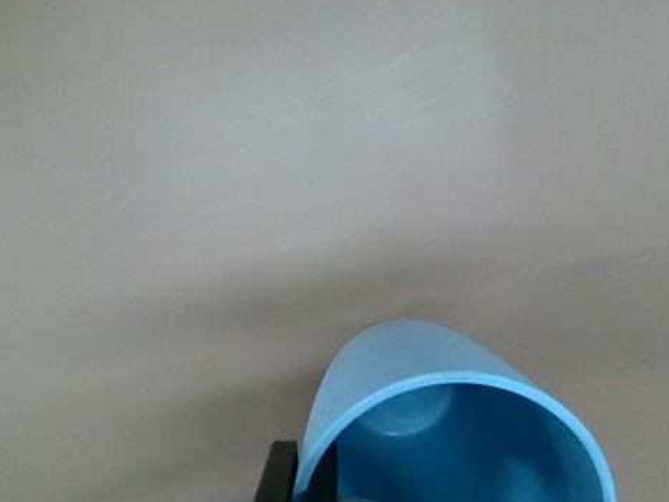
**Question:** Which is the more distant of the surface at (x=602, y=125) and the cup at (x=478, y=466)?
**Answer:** The more distant is the surface at (x=602, y=125).

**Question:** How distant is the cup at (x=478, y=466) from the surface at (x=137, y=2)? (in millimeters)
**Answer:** My estimate is 278 mm.

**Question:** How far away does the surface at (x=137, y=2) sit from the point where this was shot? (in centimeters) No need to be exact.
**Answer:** About 29 cm.

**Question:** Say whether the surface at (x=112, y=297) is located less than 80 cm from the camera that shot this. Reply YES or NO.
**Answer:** YES

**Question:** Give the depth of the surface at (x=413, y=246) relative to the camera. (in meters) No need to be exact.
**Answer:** Roughly 0.31 m from the viewpoint.

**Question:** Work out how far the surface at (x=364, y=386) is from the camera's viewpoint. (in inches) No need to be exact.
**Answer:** Estimated at 6 in.

